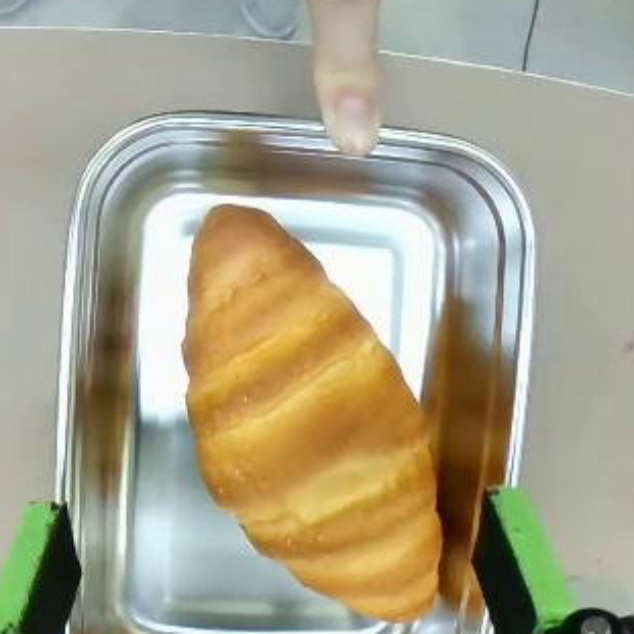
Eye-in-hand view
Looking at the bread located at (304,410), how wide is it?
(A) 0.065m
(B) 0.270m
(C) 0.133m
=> A
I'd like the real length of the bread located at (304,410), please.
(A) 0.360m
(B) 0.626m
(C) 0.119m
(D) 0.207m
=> C
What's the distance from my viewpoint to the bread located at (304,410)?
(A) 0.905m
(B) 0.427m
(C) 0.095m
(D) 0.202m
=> D
